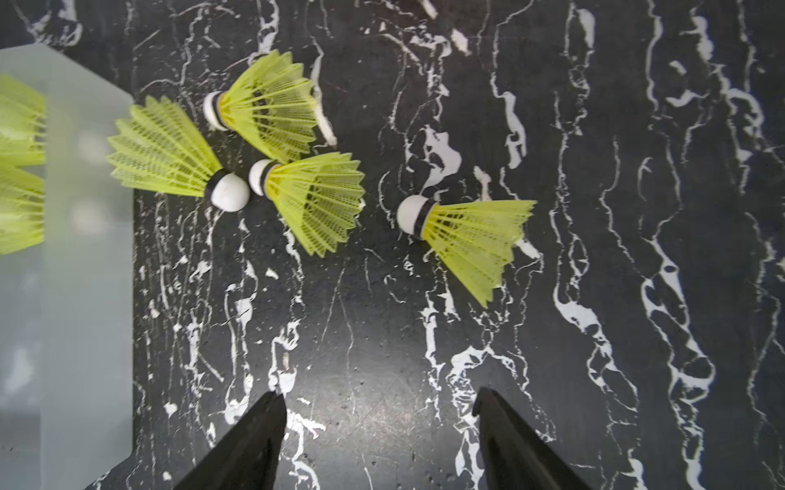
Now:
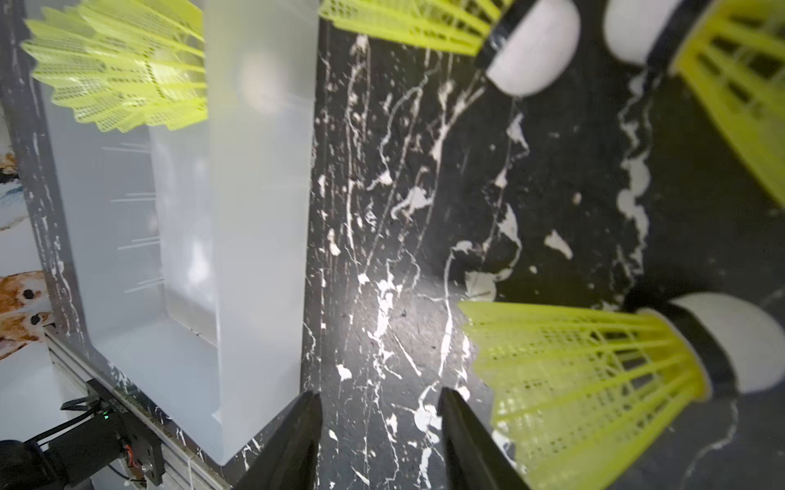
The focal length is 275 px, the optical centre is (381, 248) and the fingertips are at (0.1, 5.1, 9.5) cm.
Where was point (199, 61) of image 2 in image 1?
[38, 208]
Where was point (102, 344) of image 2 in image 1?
out of view
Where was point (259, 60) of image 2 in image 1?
[85, 205]
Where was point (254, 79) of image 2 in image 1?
[83, 215]
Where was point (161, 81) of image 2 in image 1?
[2, 222]
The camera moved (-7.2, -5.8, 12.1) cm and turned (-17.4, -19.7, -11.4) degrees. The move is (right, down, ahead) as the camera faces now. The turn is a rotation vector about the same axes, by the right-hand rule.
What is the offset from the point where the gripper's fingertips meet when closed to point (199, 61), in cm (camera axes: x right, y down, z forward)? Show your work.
Same point in image 1: (38, 208)
Lens distortion: small, but non-square pixels can throw off triangulation
Depth by eye ≈ 12.4 cm
Right of the camera ≈ -8.2 cm
Down from the camera ≈ -7.9 cm
Offset = (right, down, depth) - fingertips = (-8.2, -7.9, 12.4) - (0.1, 5.1, 9.5) = (-8.3, -13.0, 2.9) cm
Between the fingers? no
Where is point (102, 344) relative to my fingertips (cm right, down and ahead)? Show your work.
Same point in image 1: out of view, so can't triangulate
Depth by eye ≈ 22.1 cm
Right of the camera ≈ -22.4 cm
Down from the camera ≈ 7.2 cm
Offset = (right, down, depth) - fingertips = (-22.4, 7.2, 22.1) - (0.1, 5.1, 9.5) = (-22.5, 2.1, 12.6) cm
Between the fingers? no
